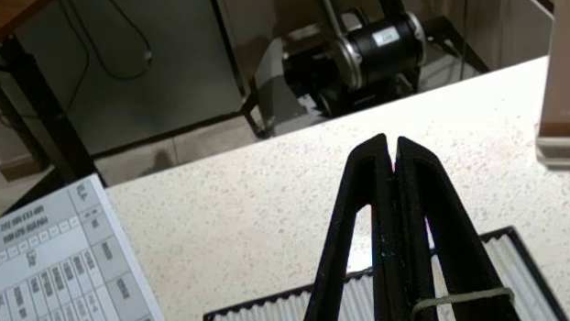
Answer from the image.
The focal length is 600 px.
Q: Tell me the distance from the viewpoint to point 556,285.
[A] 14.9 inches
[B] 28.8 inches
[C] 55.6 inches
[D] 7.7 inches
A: [A]
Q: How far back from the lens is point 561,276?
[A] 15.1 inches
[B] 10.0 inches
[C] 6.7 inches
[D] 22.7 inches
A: [A]
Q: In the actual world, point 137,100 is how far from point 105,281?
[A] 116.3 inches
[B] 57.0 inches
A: [B]
